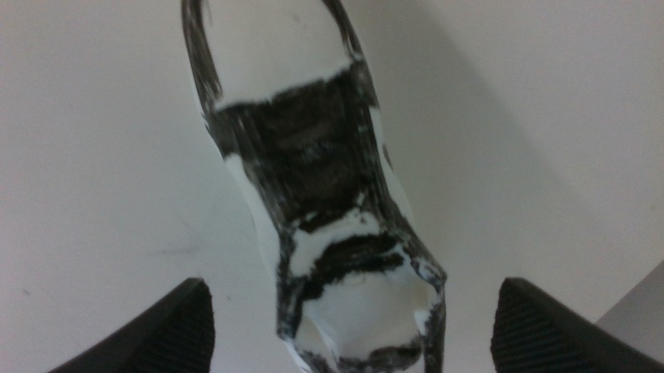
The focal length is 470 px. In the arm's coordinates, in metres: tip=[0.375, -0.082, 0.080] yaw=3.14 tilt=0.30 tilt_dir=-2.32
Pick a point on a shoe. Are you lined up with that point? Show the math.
Shoe: at (331, 207)
Spot straight below the gripper: (354, 315)
Error right in the image ≈ -0.006 m
Error up in the image ≈ 0.028 m
Image right, in the arm's axes = (cos(yaw), sin(yaw)) = (cos(3.14), sin(3.14)) = (-1.000, 0.002)
Image up, in the arm's axes = (-sin(yaw), cos(yaw)) = (-0.002, -1.000)
Move = error right · image right + error up · image up = -0.006 · (-1.000, 0.002) + 0.028 · (-0.002, -1.000) = (0.006, -0.028) m
Target = tip + move = (0.375, -0.082) + (0.006, -0.028) = (0.381, -0.110) m
Length of the move = √(0.006² + (-0.028)²) = 0.029 m
Lined up (within 0.02 m)? 0.029 ≥ 0.02, so no
